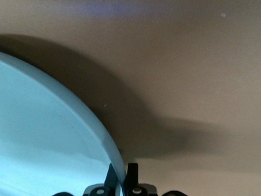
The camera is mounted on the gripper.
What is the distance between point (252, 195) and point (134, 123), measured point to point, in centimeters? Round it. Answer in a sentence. The segment joining point (252, 195) and point (134, 123) has a length of 12cm.
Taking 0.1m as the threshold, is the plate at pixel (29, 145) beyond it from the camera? yes
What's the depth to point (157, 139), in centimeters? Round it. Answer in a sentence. Measured from the camera, point (157, 139) is 16cm away.
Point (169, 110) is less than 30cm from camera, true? yes
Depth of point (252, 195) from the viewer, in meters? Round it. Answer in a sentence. The depth of point (252, 195) is 0.17m.
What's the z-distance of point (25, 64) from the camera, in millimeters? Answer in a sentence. The camera sees point (25, 64) at a depth of 122mm.
